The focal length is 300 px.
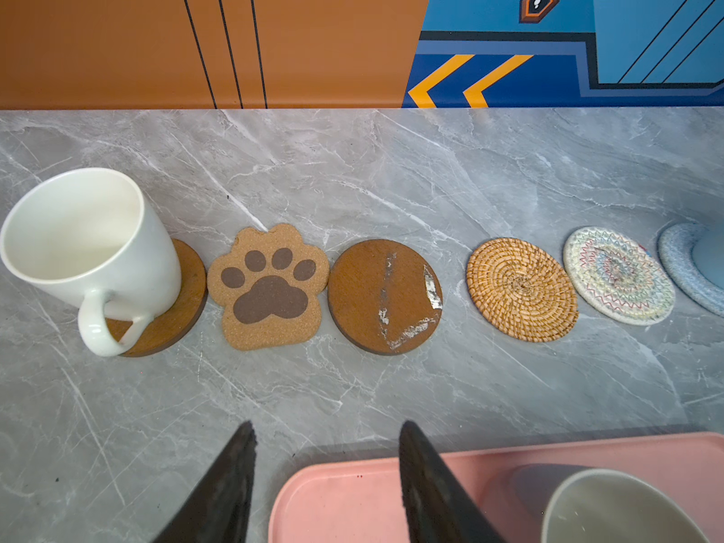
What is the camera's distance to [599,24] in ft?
1.386

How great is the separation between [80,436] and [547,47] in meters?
0.650

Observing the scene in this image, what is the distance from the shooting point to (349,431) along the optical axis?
24.7 centimetres

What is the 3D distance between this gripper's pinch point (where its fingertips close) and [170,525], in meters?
0.045

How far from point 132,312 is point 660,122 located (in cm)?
70.0

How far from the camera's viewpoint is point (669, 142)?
47.3cm

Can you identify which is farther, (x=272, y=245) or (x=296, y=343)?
(x=272, y=245)

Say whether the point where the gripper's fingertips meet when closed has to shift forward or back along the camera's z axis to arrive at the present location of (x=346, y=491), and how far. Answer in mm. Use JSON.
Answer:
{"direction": "forward", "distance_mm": 133}

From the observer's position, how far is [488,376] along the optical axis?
286 millimetres

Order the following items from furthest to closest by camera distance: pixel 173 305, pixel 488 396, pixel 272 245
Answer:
1. pixel 272 245
2. pixel 488 396
3. pixel 173 305

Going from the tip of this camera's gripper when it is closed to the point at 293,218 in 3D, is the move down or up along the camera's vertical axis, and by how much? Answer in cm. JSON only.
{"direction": "up", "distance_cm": 10.4}

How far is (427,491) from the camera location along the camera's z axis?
0.240 ft

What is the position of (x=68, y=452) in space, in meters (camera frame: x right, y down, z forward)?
(-0.223, 0.129, 0.209)

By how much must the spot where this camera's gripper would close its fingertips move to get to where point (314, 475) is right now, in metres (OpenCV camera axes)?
(-0.024, 0.092, 0.131)

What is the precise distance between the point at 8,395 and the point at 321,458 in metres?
0.258

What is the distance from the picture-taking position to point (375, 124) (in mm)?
415

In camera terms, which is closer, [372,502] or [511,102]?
[372,502]

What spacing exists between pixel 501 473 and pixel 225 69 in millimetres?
499

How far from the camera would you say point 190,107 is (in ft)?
1.353

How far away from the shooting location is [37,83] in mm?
347

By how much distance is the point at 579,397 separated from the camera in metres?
0.290

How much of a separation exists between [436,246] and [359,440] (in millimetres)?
195

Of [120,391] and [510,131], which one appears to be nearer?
[120,391]

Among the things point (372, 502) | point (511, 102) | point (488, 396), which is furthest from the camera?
point (511, 102)

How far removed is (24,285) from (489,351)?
440 millimetres

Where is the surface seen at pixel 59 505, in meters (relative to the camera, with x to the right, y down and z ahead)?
(-0.215, 0.156, 0.196)

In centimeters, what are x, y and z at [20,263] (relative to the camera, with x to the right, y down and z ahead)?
(-20.4, -0.4, 15.9)
